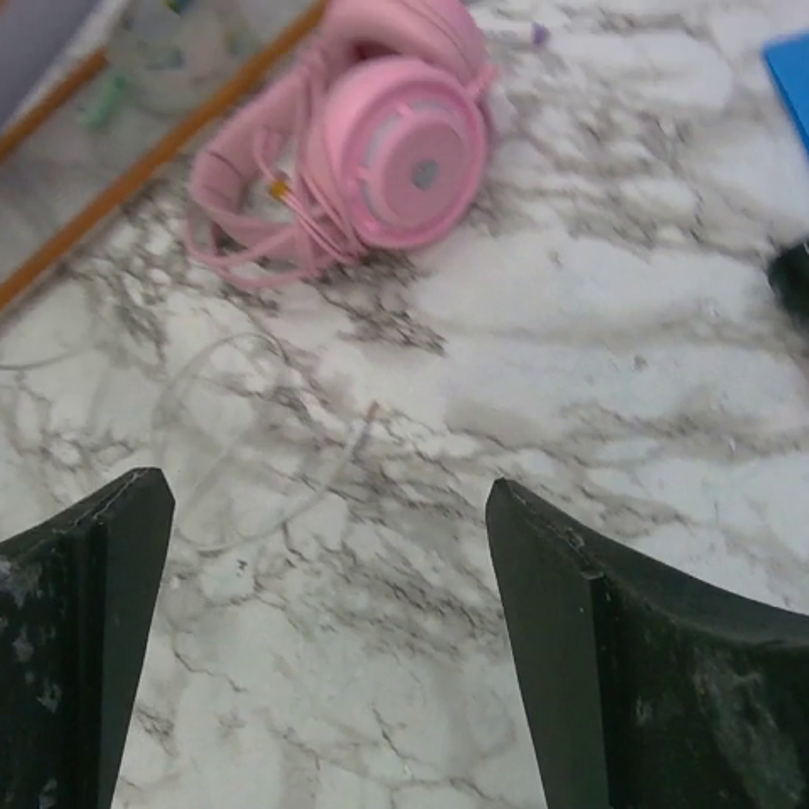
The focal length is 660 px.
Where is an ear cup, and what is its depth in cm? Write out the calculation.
Position in the image: (396, 150)
Opposite edges: (355, 230), (441, 72)
Span in pixels = sqrt((441 - 355)^2 + (230 - 72)^2) = 180 px
Actual span: about 9.3 cm
Depth = focal length * actual span / span in pixels = 660 * 9.3 / 180 = 34.1 cm
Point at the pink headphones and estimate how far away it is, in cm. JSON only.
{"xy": [378, 105], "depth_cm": 34.0}
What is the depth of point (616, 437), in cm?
33.1
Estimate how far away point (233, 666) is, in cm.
36.4
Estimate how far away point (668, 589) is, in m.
0.08
